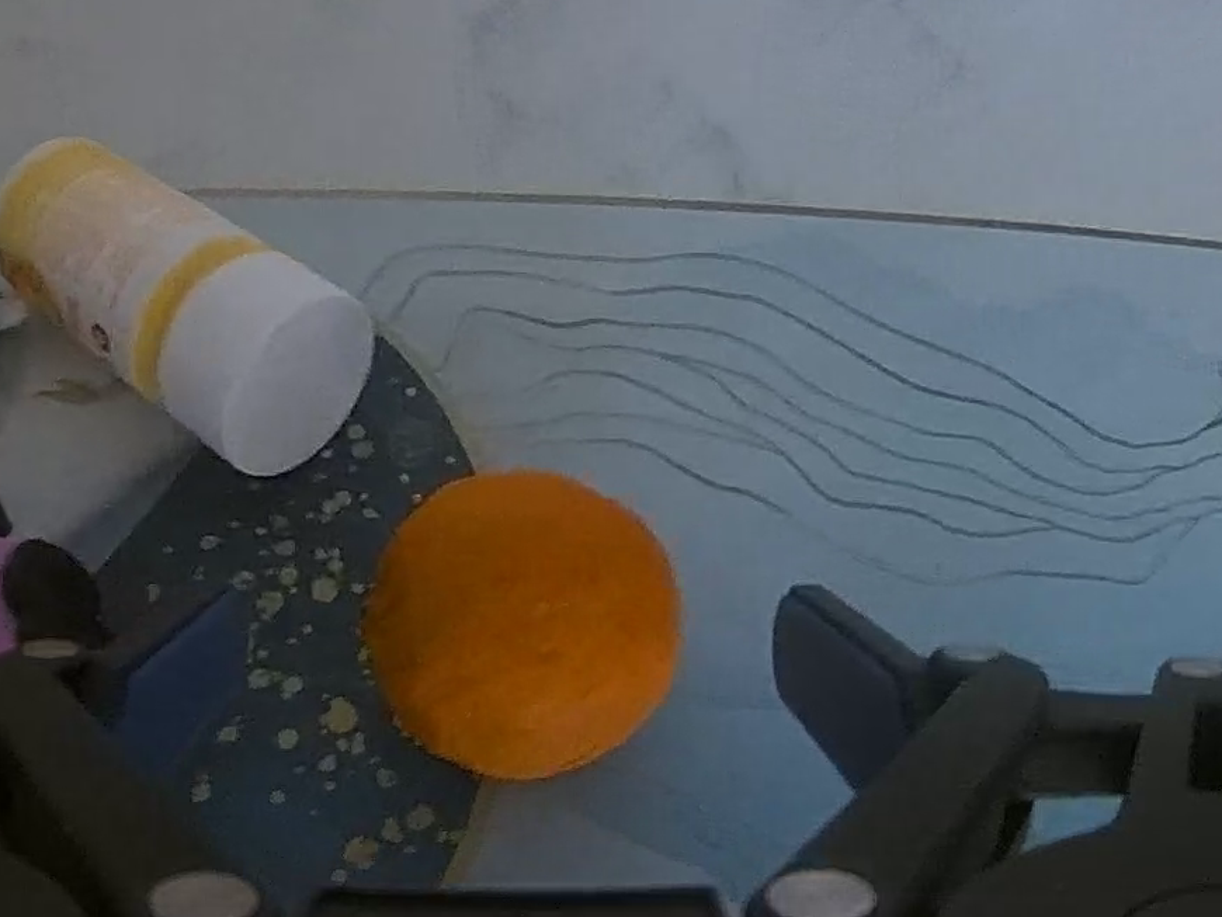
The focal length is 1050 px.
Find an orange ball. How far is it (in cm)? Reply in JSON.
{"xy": [526, 598], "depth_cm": 15.6}
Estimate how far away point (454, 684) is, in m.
0.156
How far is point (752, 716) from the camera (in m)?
0.191
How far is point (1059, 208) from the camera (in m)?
0.282
